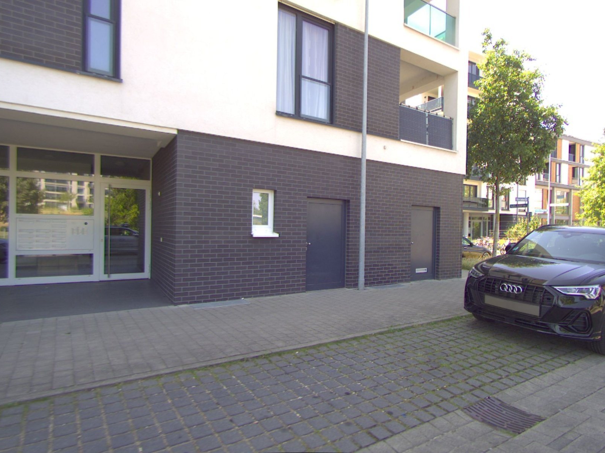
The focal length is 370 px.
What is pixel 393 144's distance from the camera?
9441mm

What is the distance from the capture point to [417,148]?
9911mm

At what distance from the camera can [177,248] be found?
6592 mm

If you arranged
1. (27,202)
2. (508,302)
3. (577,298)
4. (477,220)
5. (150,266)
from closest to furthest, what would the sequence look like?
(577,298) < (508,302) < (150,266) < (27,202) < (477,220)

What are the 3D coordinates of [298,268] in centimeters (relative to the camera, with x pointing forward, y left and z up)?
(800, 9, -87)

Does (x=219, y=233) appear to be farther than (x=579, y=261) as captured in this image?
Yes

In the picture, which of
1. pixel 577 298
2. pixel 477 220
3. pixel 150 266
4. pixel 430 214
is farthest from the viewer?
pixel 477 220

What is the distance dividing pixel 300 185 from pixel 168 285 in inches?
129

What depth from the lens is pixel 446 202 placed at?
35.1 ft

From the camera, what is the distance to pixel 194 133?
6.75 metres

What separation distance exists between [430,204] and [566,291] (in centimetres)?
605

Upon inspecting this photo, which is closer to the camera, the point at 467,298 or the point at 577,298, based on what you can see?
the point at 577,298

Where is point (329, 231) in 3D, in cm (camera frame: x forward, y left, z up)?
(860, -62, -12)

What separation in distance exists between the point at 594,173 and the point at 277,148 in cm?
2856

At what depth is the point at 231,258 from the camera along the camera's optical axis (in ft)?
23.4

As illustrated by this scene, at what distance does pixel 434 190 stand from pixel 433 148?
113 cm

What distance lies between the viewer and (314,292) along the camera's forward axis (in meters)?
7.71

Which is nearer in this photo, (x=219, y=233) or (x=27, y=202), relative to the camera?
(x=219, y=233)

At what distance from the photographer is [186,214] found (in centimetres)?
664

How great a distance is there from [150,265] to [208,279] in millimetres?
3058

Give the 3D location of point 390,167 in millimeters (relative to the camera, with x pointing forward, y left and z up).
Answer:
(9420, -2240, 1453)

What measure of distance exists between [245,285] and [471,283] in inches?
162

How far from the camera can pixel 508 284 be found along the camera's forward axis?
495 centimetres
